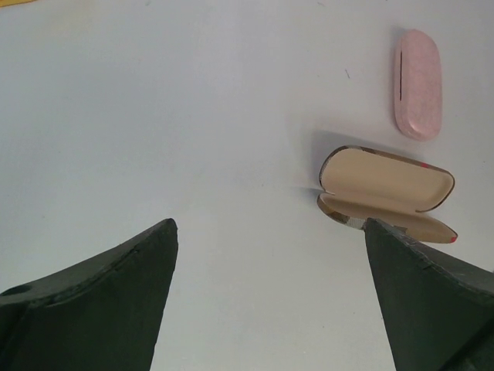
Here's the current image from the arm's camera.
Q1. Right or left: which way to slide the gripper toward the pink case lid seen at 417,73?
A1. right

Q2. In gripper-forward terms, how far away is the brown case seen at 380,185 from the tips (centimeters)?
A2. 15.5 cm

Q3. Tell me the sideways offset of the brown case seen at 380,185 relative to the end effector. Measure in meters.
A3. 0.120 m to the right

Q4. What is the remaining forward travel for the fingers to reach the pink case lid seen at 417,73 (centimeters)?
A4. 29.6 cm

